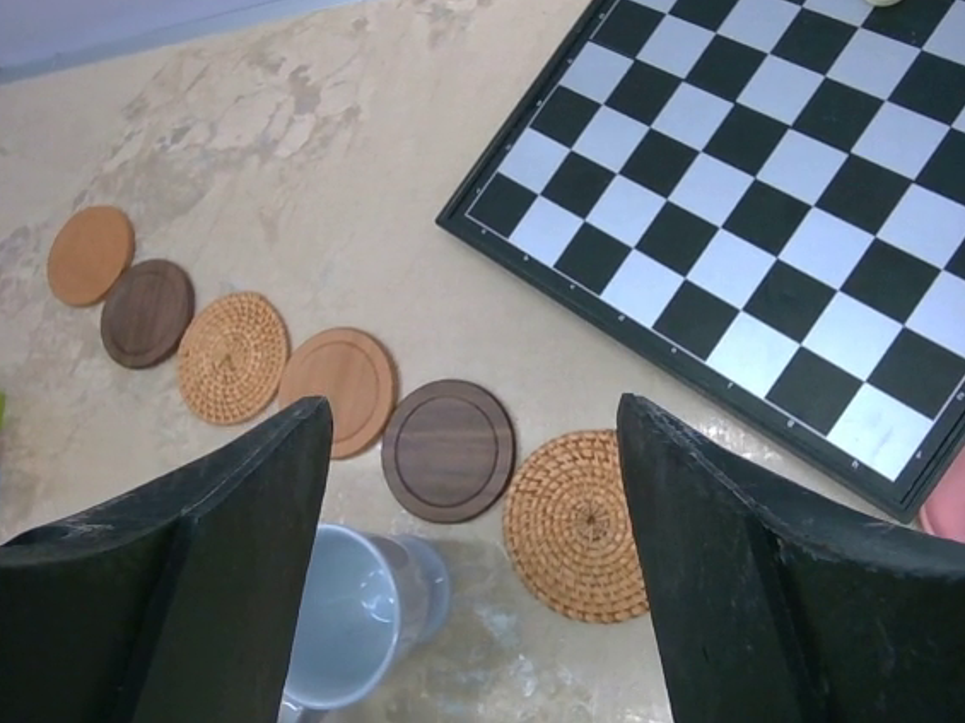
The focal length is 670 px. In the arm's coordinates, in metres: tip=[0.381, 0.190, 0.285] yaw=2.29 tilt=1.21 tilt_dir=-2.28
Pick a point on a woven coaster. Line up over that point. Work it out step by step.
Woven coaster: pixel (571, 546)
Going straight down, the gripper lands at: (629, 492)
Error right in the picture: about -0.037 m
Error up in the picture: about -0.029 m
Picture right, in the arm's axes = (cos(yaw), sin(yaw)) = (cos(2.29), sin(2.29)) = (-0.659, 0.752)
Picture up, in the arm's axes = (-sin(yaw), cos(yaw)) = (-0.752, -0.659)
Move = error right * picture right + error up * picture up = -0.037 * (-0.659, 0.752) + (-0.029) * (-0.752, -0.659) = (0.046, -0.009) m
Goal = tip + move = (0.381, 0.190) + (0.046, -0.009) = (0.427, 0.181) m
Distance to move = sqrt(0.046^2 + (-0.009)^2) = 0.047 m
Lined up before the move (within 0.02 m)? 0.047 >= 0.02, so no
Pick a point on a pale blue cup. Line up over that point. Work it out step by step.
Pale blue cup: pixel (350, 617)
Going straight down, the gripper lands at: (629, 492)
Error right in the picture: about -0.161 m
Error up in the picture: about -0.069 m
Picture right, in the arm's axes = (cos(yaw), sin(yaw)) = (cos(2.29), sin(2.29)) = (-0.659, 0.752)
Picture up, in the arm's axes = (-sin(yaw), cos(yaw)) = (-0.752, -0.659)
Move = error right * picture right + error up * picture up = -0.161 * (-0.659, 0.752) + (-0.069) * (-0.752, -0.659) = (0.158, -0.076) m
Goal = tip + move = (0.381, 0.190) + (0.158, -0.076) = (0.539, 0.114) m
Distance to move = sqrt(0.158^2 + (-0.076)^2) = 0.175 m
Lined up before the move (within 0.02 m)? 0.175 >= 0.02, so no
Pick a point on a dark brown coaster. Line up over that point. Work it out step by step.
Dark brown coaster: pixel (450, 443)
Going straight down, the gripper lands at: (629, 492)
Error right in the picture: about -0.111 m
Error up in the picture: about 0.033 m
Picture right, in the arm's axes = (cos(yaw), sin(yaw)) = (cos(2.29), sin(2.29)) = (-0.659, 0.752)
Picture up, in the arm's axes = (-sin(yaw), cos(yaw)) = (-0.752, -0.659)
Move = error right * picture right + error up * picture up = -0.111 * (-0.659, 0.752) + 0.033 * (-0.752, -0.659) = (0.048, -0.105) m
Goal = tip + move = (0.381, 0.190) + (0.048, -0.105) = (0.429, 0.085) m
Distance to move = sqrt(0.048^2 + (-0.105)^2) = 0.115 m
Lined up before the move (within 0.02 m)? 0.115 >= 0.02, so no
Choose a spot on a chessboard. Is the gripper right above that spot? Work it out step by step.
Chessboard: pixel (748, 170)
Going straight down, the gripper lands at: (629, 492)
Error right in the picture: about 0.082 m
Error up in the picture: about 0.178 m
Picture right, in the arm's axes = (cos(yaw), sin(yaw)) = (cos(2.29), sin(2.29)) = (-0.659, 0.752)
Picture up, in the arm's axes = (-sin(yaw), cos(yaw)) = (-0.752, -0.659)
Move = error right * picture right + error up * picture up = 0.082 * (-0.659, 0.752) + 0.178 * (-0.752, -0.659) = (-0.188, -0.056) m
Goal = tip + move = (0.381, 0.190) + (-0.188, -0.056) = (0.193, 0.134) m
Distance to move = sqrt((-0.188)^2 + (-0.056)^2) = 0.196 m
Lined up (within 0.02 m)? 0.196 >= 0.02, so no
